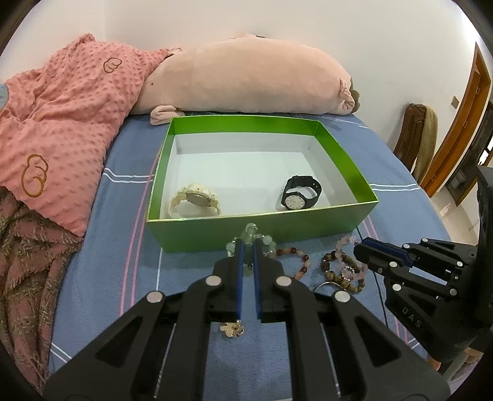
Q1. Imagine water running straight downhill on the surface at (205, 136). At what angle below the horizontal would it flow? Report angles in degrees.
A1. approximately 86 deg

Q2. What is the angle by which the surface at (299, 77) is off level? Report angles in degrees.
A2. approximately 60 deg

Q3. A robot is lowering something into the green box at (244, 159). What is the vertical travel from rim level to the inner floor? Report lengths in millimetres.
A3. approximately 70 millimetres

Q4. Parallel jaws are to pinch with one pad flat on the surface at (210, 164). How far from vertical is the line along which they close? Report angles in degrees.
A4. approximately 1 deg

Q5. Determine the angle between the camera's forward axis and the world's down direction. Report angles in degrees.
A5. approximately 40 deg

